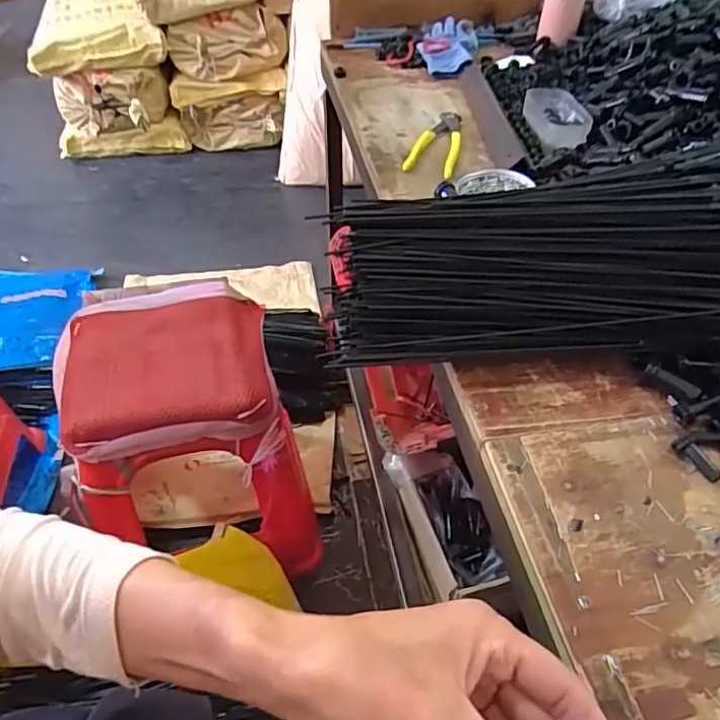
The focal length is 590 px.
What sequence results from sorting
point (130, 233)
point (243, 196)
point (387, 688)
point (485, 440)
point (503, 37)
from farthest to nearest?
1. point (243, 196)
2. point (130, 233)
3. point (503, 37)
4. point (485, 440)
5. point (387, 688)

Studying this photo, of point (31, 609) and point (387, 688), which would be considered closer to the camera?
point (387, 688)

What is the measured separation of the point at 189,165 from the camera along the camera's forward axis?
86.48 inches

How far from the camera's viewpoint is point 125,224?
6.139 feet

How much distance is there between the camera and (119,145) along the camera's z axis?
2.16 meters

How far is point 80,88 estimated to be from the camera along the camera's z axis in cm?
204.7

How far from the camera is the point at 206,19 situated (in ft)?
6.45

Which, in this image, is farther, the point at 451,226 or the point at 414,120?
the point at 414,120

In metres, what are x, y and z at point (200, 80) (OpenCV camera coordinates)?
(-0.550, -0.960, 2.116)

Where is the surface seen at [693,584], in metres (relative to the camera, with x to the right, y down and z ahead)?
(0.211, 0.143, 0.365)

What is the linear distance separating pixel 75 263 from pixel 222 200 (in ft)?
1.73

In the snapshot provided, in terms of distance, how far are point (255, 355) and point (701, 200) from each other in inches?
23.78

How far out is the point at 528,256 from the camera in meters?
0.48

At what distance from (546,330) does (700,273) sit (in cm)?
12.8

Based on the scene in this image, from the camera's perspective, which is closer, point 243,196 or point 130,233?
point 130,233

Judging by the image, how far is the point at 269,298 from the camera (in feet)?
5.55

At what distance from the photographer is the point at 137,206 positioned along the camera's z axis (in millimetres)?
1935

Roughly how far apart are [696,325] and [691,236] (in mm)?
74

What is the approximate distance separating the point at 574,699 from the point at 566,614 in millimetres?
124

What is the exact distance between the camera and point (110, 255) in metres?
1.75

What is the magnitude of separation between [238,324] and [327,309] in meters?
0.62

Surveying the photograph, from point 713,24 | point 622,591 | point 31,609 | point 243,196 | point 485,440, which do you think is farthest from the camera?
point 243,196

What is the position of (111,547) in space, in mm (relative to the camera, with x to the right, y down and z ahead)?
(-134, 102, 317)
